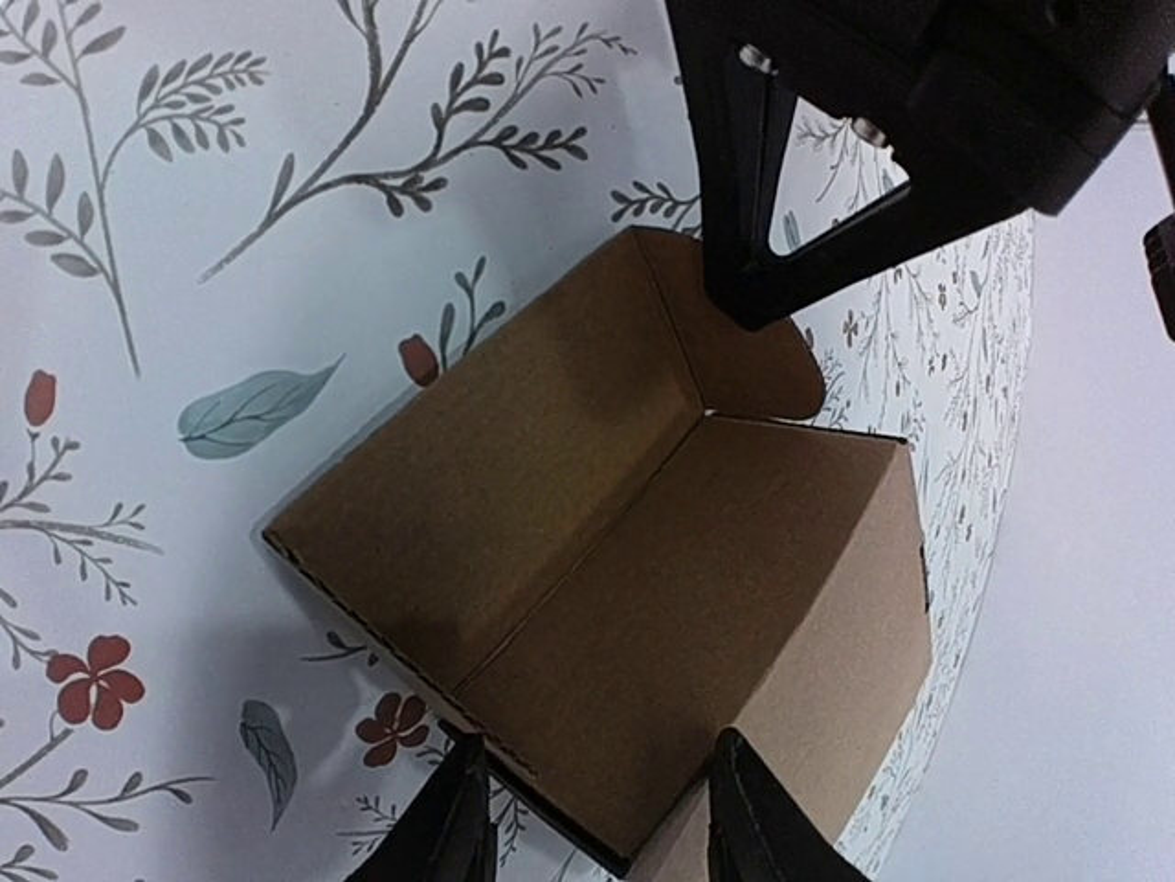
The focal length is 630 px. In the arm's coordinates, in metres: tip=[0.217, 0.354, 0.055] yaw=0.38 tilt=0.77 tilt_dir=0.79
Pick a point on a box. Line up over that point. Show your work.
Box: pixel (614, 565)
Where the gripper would land: (495, 690)
Gap right in the image ≈ 0.034 m
Gap up in the image ≈ 0.018 m
Image right, in the arm's axes = (cos(yaw), sin(yaw)) = (cos(0.38), sin(0.38)) = (0.929, 0.371)
Image up, in the arm's axes = (-sin(yaw), cos(yaw)) = (-0.371, 0.929)
Move = gap right · image right + gap up · image up = 0.034 · (0.929, 0.371) + 0.018 · (-0.371, 0.929) = (0.025, 0.029) m
Target = tip + move = (0.217, 0.354) + (0.025, 0.029) = (0.242, 0.383) m
Length of the move = √(0.025² + 0.029²) = 0.038 m
Lined up before moving (within 0.02 m)? 0.038 ≥ 0.02, so no
